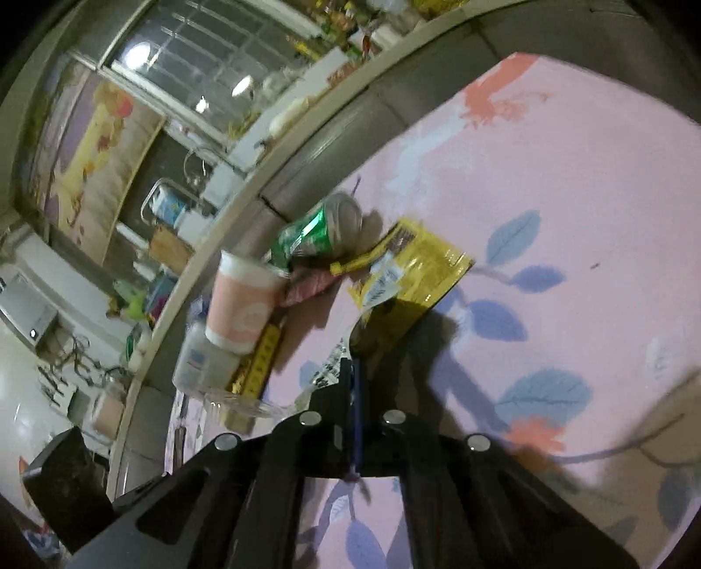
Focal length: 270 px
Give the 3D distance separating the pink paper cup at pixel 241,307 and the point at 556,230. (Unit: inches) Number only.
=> 9.2
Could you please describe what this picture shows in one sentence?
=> A black gripper reaches over a tabletop with a cup, a yellow packet and other small items gathered on it, with a cluttered kitchen counter and a window behind.
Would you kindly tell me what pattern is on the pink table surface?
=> It has a print of bluish leaves on stems, with some orange-red patches.
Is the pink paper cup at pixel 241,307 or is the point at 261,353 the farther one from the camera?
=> point at 261,353
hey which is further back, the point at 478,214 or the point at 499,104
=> point at 499,104
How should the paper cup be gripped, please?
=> Gently, so it isn't crushed.
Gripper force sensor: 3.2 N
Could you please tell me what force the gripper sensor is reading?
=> 3.2 N
